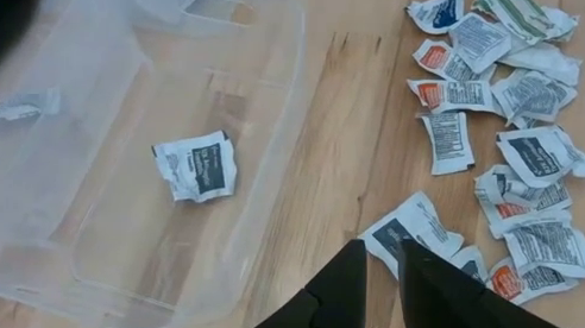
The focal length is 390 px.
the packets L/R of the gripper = right
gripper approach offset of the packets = 146 mm
